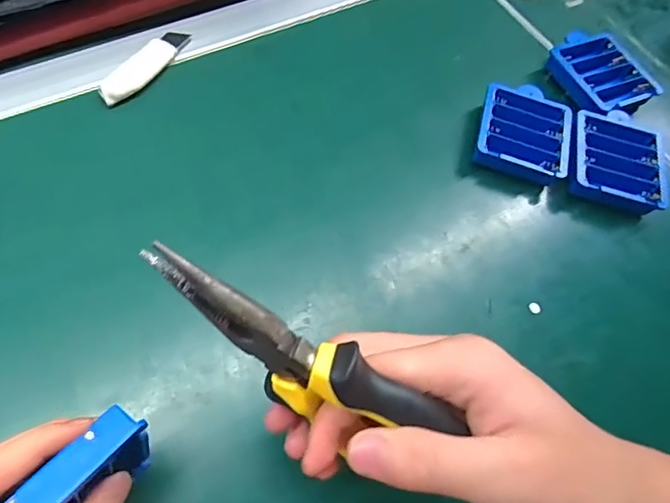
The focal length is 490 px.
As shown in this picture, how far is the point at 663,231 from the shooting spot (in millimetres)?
374

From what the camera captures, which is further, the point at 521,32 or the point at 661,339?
the point at 521,32

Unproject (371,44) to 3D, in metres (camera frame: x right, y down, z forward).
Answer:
(0.030, -0.176, 0.420)

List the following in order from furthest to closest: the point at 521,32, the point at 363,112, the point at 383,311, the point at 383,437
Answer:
the point at 521,32, the point at 363,112, the point at 383,311, the point at 383,437

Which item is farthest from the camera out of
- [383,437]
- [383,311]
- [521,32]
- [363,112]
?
[521,32]

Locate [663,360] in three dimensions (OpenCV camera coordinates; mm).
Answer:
(207, 69, 337)

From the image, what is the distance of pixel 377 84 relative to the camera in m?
0.410

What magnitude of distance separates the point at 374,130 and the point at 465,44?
0.134 metres

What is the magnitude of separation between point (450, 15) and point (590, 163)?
188 millimetres

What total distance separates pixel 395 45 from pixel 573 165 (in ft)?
0.573

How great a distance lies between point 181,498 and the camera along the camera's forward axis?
246mm

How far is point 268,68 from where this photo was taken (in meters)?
0.379

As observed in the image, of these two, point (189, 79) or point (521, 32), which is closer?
point (189, 79)

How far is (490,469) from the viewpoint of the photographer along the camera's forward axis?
6.49 inches

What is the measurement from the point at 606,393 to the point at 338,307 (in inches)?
6.92

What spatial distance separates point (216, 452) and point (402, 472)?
126mm

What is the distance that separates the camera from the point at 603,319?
0.336 meters

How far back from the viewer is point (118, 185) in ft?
1.076

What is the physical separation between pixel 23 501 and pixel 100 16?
339 millimetres

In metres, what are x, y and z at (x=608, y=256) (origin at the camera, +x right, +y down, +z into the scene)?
(0.186, 0.003, 0.360)

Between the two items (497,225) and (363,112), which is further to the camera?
(363,112)

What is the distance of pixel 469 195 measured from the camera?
37.5 cm

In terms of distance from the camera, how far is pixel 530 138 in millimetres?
372
